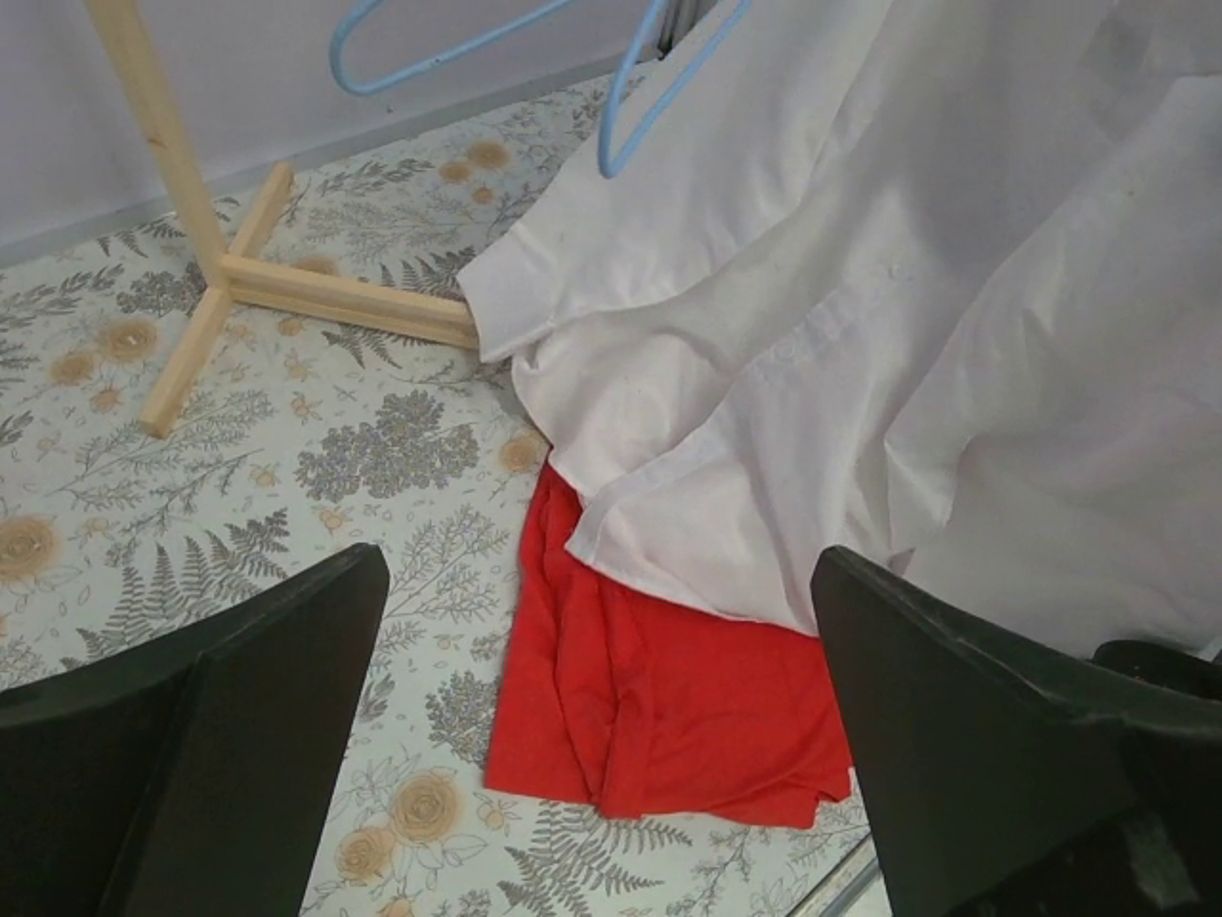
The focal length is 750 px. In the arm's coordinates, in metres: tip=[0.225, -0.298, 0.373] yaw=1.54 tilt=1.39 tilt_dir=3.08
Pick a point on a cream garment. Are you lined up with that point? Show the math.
Cream garment: pixel (825, 405)
Spot straight below the gripper: (494, 778)
Error right in the image: about 0.190 m
Error up in the image: about 0.217 m
Image right, in the arm's axes = (cos(yaw), sin(yaw)) = (cos(1.54), sin(1.54)) = (0.031, 1.000)
Image up, in the arm's axes = (-sin(yaw), cos(yaw)) = (-1.000, 0.031)
Move = error right * image right + error up * image up = 0.190 * (0.031, 1.000) + 0.217 * (-1.000, 0.031) = (-0.211, 0.197) m
Target = tip + move = (0.225, -0.298) + (-0.211, 0.197) = (0.014, -0.101) m
Distance to move = sqrt((-0.211)^2 + 0.197^2) = 0.289 m
Lined up (within 0.02 m)? 0.289 >= 0.02, so no
